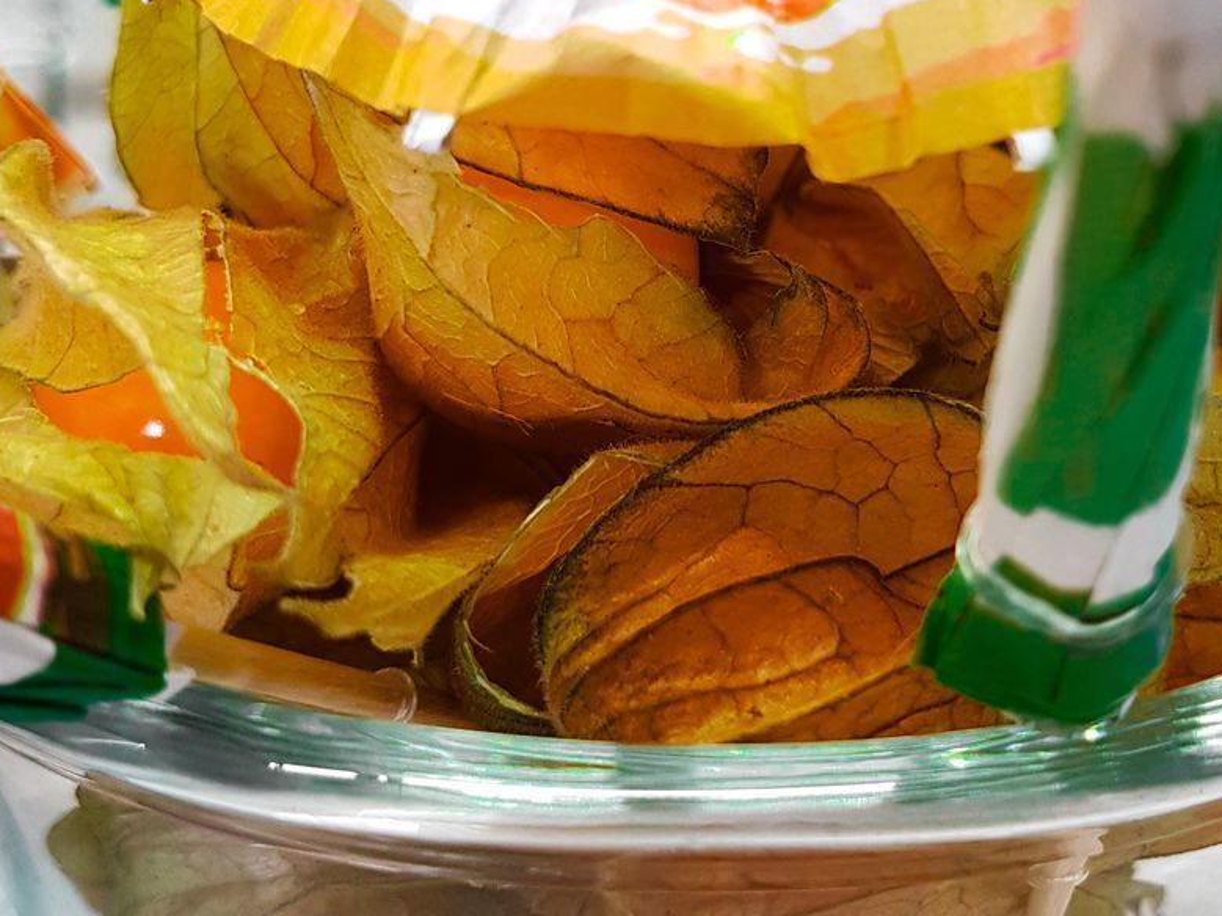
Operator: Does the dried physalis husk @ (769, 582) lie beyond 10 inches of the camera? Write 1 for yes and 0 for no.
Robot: 0
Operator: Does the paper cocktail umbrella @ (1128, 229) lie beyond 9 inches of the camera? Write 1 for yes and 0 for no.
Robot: 0
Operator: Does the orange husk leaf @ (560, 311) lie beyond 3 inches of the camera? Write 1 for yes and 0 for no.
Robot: 1
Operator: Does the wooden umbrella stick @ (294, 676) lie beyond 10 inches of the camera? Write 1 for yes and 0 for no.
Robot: 0
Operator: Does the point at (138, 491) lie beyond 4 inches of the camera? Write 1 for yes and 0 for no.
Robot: 1
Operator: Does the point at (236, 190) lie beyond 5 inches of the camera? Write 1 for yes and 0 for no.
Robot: 1
